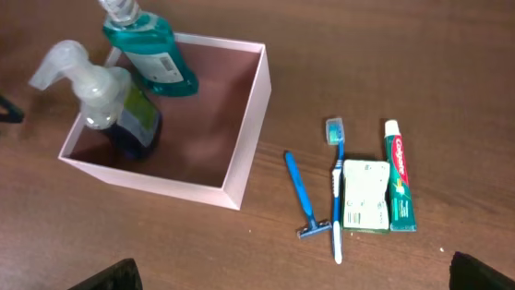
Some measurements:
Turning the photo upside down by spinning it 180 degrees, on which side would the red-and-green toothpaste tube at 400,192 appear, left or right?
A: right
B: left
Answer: B
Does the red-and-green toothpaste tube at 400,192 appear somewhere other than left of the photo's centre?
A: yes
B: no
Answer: A
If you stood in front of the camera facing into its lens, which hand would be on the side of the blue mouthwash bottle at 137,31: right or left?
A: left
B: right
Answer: B
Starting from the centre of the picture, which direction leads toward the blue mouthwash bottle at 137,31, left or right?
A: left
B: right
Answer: A
